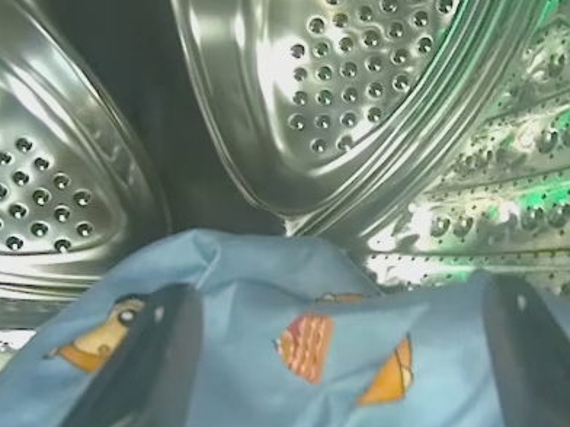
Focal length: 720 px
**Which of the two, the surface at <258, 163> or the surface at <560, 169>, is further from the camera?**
The surface at <258, 163>.

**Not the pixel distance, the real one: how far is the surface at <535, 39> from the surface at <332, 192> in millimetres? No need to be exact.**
150 mm.

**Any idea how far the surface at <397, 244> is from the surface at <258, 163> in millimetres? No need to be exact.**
94 mm.

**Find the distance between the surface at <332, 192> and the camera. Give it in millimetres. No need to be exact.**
438 mm.

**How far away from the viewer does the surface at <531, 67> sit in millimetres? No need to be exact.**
367 mm.

